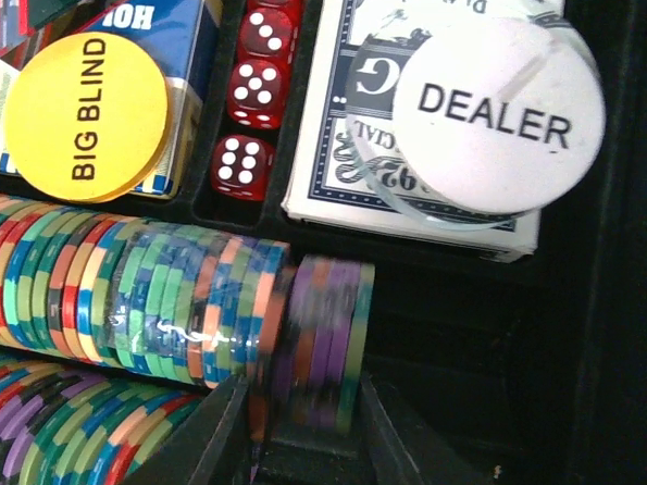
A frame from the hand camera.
Prompt: Turn the photo upside down with a half-turn. Is the white DEALER button at pixel <500, 113> then to the right or left of the yellow BIG BLIND button at pixel <87, 104>?
Response: Left.

Prompt: If the robot pushed the white DEALER button at pixel <500, 113> sideways toward the yellow BIG BLIND button at pixel <87, 104>, would it push to the left or right, as seen by the camera?
Response: Left.

